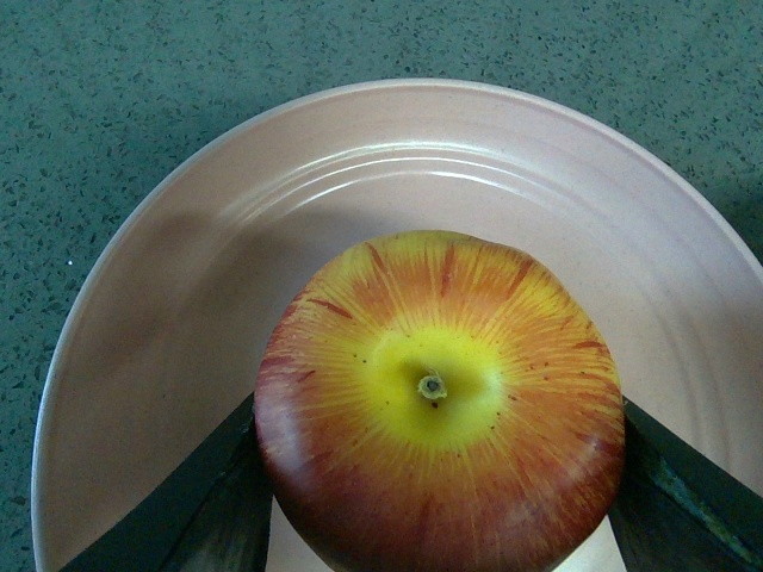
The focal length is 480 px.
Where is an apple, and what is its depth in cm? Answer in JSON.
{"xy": [438, 399], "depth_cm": 7.6}
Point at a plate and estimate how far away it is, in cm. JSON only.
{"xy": [186, 292], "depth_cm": 13.8}
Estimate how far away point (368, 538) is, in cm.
6.9
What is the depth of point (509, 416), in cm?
7.5
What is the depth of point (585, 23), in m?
0.207
